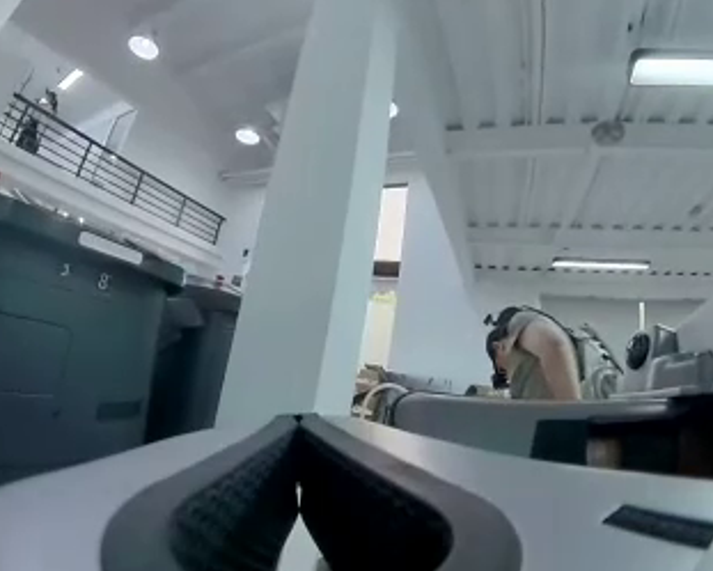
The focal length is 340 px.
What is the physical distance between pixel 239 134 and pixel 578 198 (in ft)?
18.743

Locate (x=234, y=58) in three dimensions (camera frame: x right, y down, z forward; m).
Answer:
(-1.709, -3.366, 4.238)

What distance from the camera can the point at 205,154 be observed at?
20.925 ft

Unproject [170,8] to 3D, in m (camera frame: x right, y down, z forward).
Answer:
(-2.340, -3.680, 3.277)

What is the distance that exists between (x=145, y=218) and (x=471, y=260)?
17.725 ft

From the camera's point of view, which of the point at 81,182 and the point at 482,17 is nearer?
the point at 482,17

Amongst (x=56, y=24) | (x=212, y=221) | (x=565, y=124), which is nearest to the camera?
(x=565, y=124)

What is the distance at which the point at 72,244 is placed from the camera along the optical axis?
0.409 m

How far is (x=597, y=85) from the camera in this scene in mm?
1733

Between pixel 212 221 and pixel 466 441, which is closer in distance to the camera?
pixel 466 441

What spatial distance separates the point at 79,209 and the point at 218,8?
3628 millimetres

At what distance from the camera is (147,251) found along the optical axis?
55.6cm

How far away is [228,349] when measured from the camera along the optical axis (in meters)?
0.979

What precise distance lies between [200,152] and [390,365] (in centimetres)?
549.8

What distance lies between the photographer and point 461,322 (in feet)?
17.537

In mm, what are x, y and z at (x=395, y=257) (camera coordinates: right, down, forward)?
(677, -468, 6021)

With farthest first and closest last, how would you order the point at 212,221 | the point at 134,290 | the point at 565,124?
the point at 212,221 → the point at 565,124 → the point at 134,290

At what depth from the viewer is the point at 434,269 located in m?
5.627

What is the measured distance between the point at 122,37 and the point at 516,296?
715.9cm

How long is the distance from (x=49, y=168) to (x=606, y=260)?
7.397m

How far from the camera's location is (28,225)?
346mm

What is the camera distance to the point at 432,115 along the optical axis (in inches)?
80.28

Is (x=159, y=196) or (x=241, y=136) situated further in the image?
(x=241, y=136)
